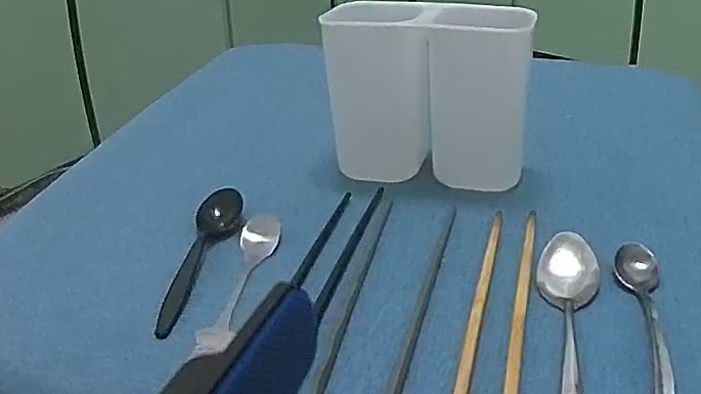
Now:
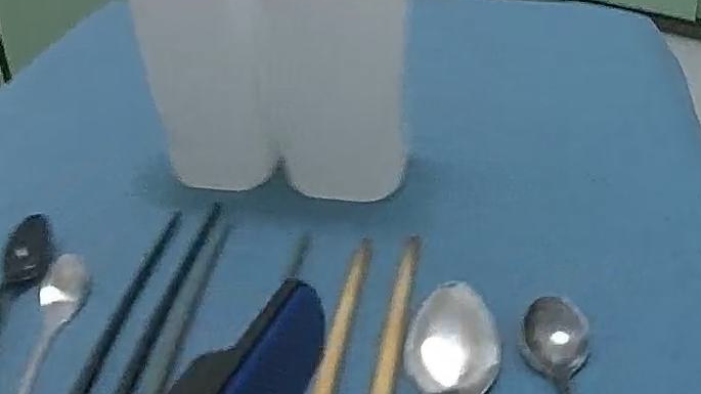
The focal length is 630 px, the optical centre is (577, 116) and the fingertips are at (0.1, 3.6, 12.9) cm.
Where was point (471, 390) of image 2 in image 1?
[582, 295]
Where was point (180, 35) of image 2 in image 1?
[362, 63]
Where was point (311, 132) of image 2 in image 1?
[458, 139]
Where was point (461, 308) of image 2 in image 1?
[573, 245]
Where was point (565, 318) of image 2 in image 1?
[643, 257]
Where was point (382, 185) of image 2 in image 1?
[507, 180]
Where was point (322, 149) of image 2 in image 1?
[465, 152]
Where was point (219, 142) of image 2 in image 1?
[386, 144]
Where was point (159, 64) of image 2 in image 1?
[344, 82]
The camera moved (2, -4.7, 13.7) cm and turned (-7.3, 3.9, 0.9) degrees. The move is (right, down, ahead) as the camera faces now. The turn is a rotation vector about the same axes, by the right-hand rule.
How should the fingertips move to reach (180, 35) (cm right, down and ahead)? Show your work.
Same point in image 1: (362, 63)
Lens distortion: too large to triangulate
Depth ≈ 25.8 cm
Right of the camera ≈ -19.1 cm
Down from the camera ≈ -3.9 cm
Offset = (right, down, depth) − fingertips = (-19.1, -3.9, 25.8) − (0.1, 3.6, 12.9) = (-19.2, -7.5, 12.9) cm
Would the fingertips close on that exact spot? no
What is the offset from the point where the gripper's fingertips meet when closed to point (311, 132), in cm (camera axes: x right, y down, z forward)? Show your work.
Same point in image 1: (458, 139)
Lens distortion: too large to triangulate
Depth ≈ 29.3 cm
Right of the camera ≈ -13.2 cm
Down from the camera ≈ 0.8 cm
Offset = (right, down, depth) − fingertips = (-13.2, 0.8, 29.3) − (0.1, 3.6, 12.9) = (-13.3, -2.8, 16.4) cm
Would the fingertips close on that exact spot? no
